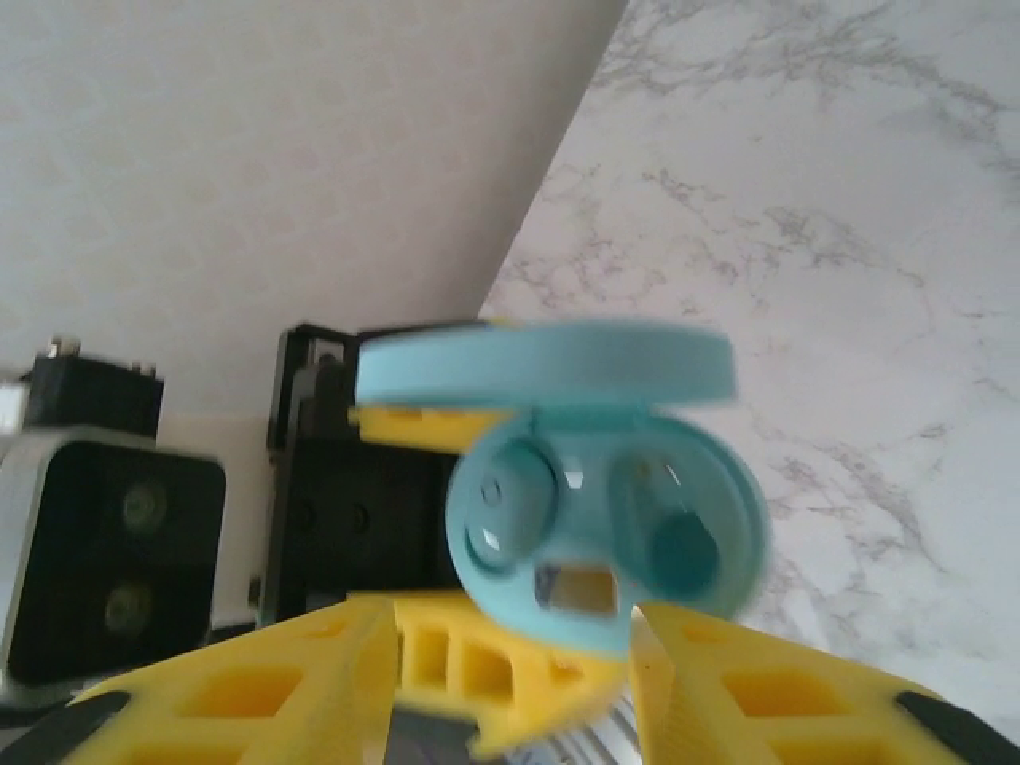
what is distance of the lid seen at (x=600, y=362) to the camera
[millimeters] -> I'd say 73 mm.
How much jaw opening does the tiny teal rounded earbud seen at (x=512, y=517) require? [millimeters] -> Roughly 14 mm.
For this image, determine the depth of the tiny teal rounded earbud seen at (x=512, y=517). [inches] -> Maybe 4.3 in.
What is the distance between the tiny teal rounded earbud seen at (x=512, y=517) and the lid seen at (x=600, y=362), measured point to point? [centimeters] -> It comes to 4.4 cm.
